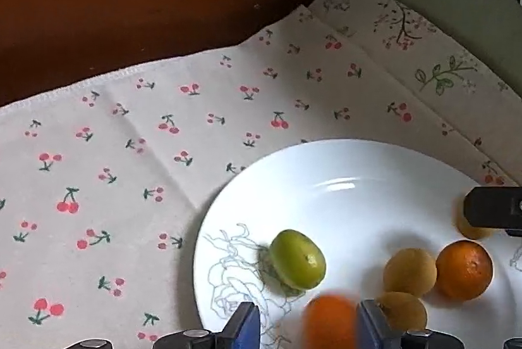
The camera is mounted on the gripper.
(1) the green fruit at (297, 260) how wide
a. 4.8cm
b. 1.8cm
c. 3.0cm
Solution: c
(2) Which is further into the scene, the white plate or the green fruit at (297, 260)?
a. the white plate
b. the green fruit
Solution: a
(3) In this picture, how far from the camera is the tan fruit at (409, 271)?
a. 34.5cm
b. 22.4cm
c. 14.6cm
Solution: b
